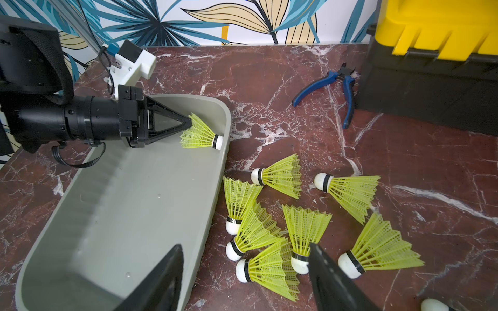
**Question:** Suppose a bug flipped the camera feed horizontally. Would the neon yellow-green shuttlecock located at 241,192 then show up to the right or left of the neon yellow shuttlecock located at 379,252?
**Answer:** right

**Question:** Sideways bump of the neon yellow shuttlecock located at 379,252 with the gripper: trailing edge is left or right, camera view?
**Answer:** left

